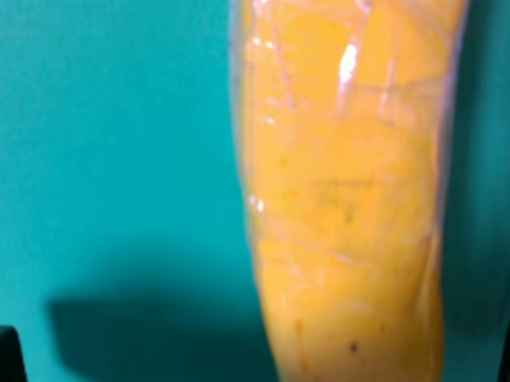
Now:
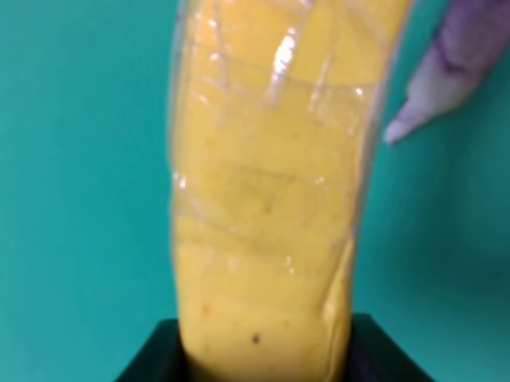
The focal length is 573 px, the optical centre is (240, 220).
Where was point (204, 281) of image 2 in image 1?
moved
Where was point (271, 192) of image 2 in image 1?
moved
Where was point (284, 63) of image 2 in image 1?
moved
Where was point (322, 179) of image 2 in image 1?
moved
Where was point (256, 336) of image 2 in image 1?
moved
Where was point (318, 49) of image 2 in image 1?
moved
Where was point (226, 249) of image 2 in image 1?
moved
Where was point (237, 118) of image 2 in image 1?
moved
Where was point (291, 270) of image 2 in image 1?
moved
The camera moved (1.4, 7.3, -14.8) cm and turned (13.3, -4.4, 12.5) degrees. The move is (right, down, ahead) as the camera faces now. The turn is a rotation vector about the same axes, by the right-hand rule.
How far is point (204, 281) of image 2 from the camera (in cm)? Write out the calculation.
Same point in image 1: it moved, so can't triangulate
Depth ≈ 10.6 cm
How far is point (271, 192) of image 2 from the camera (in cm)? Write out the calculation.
Same point in image 1: it moved, so can't triangulate
Depth ≈ 10.0 cm
